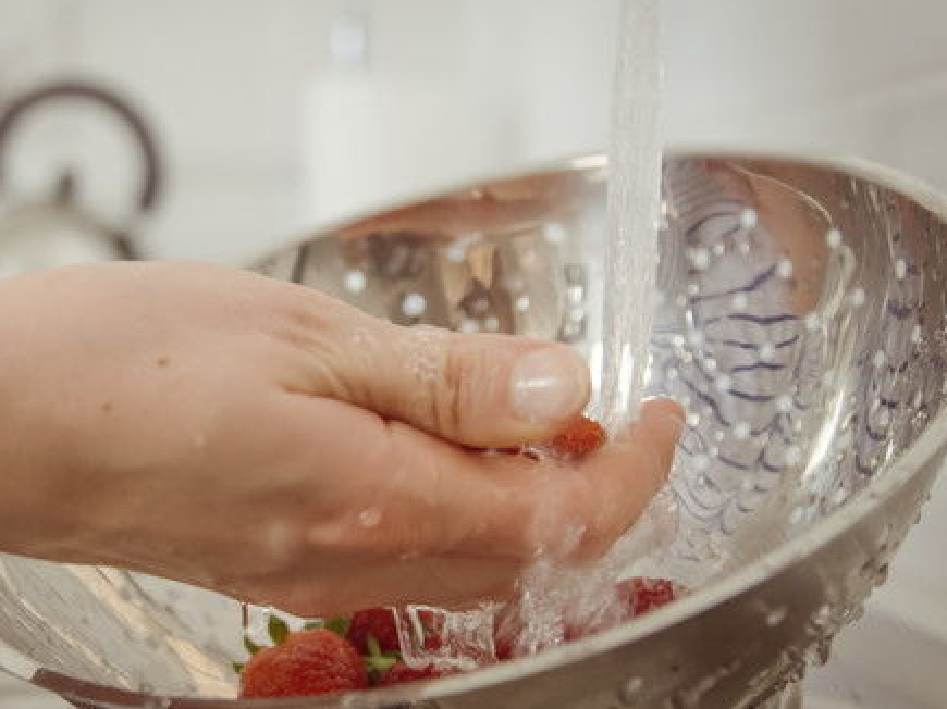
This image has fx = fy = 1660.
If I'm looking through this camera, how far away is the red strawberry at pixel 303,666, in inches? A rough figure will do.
15 in
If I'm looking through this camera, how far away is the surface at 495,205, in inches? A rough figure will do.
19 in
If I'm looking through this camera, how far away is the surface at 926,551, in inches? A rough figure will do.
20 in
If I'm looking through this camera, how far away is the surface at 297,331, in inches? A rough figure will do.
13 in
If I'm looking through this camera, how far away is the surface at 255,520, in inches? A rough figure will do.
12 in
